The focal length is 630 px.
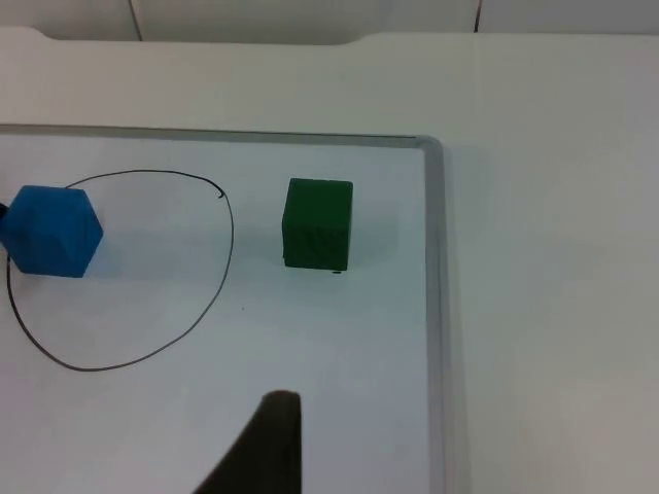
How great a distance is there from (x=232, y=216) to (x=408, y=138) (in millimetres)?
184

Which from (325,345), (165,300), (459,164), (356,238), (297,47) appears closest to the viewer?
(325,345)

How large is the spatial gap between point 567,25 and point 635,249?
338mm

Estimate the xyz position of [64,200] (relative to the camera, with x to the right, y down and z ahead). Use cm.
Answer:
(-19.5, -4.8, 46.7)

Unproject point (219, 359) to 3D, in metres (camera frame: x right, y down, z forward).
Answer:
(-0.075, 0.066, 0.435)

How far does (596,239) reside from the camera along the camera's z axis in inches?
19.77

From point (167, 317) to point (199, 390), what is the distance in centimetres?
6.8

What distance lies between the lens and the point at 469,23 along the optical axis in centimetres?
71.6

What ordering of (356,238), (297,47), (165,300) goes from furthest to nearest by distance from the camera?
(297,47), (356,238), (165,300)

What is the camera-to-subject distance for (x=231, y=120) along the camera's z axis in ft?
2.028

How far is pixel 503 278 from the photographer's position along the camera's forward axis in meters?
0.478

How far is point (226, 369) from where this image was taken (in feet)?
1.409

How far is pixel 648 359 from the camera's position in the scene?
1.409 feet

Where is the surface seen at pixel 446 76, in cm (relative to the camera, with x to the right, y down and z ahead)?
(12.3, -19.7, 65.8)

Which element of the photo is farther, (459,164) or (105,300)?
(459,164)

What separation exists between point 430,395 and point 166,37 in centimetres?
56.8

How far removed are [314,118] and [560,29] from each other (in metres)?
0.317

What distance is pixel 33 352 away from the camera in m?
0.444

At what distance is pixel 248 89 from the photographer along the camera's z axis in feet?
2.143

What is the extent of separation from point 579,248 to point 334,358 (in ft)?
0.713

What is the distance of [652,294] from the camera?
465 millimetres

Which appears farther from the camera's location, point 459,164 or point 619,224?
point 459,164

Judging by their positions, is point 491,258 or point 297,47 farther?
point 297,47
